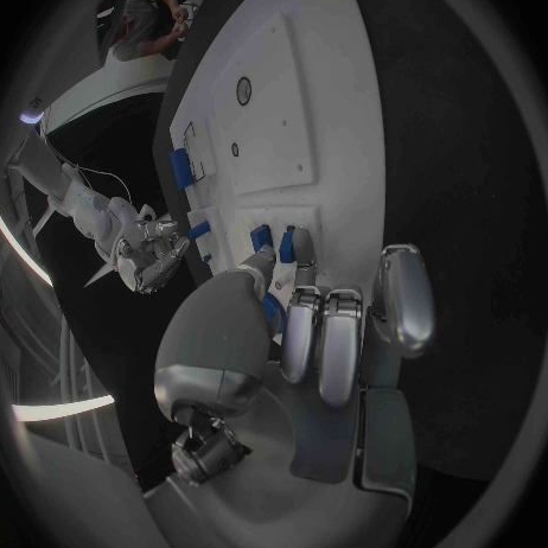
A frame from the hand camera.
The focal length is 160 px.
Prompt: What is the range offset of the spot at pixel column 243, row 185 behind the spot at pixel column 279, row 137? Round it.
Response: 6 centimeters.

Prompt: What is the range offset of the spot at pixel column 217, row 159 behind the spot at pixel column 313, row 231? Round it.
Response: 6 centimeters.

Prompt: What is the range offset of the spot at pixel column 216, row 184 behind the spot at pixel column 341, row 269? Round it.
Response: 8 centimeters.

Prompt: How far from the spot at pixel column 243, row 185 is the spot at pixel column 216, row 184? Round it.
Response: 8 centimeters.

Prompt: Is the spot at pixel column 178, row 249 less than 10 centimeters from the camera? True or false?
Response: False.

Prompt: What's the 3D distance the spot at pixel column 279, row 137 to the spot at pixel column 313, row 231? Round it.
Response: 7 centimeters.

